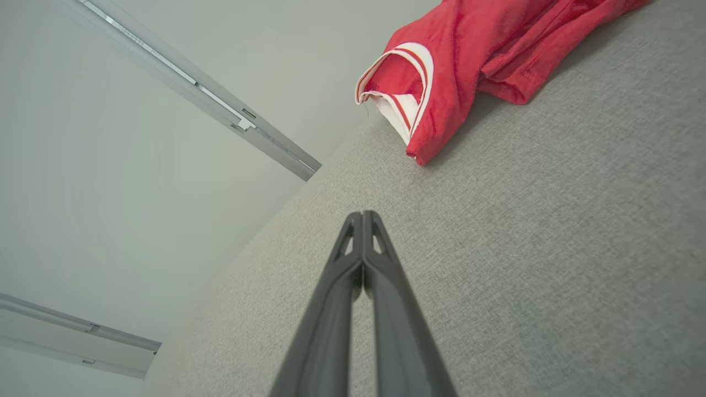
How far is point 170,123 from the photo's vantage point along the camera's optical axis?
23.84 inches

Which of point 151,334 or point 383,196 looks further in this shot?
point 151,334

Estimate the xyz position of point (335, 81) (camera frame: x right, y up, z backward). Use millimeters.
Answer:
(-39, 268, -628)

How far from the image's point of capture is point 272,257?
0.375 meters

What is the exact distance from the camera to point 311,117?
2.164ft

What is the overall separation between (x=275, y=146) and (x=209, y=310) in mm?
394

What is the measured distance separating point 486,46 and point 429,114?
63mm

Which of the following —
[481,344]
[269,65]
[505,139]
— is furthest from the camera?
[269,65]

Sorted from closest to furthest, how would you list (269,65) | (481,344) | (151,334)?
(481,344) → (269,65) → (151,334)

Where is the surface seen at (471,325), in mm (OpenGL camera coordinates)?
(69, -75, -156)

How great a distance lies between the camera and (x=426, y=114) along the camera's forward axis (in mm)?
218

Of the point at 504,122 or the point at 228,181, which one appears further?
the point at 228,181

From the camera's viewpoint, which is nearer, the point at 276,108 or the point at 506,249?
the point at 506,249

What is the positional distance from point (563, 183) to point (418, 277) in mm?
109

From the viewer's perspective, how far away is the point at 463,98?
215 millimetres

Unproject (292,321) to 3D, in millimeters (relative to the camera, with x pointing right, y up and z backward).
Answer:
(-60, -124, -269)

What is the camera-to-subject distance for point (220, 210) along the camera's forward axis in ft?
2.427

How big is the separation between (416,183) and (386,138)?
0.099 meters

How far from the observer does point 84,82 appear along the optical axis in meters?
0.528

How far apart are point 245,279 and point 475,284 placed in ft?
1.125

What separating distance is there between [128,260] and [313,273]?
77.7 cm

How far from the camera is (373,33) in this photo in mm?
591

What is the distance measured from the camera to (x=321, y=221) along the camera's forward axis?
12.80 inches
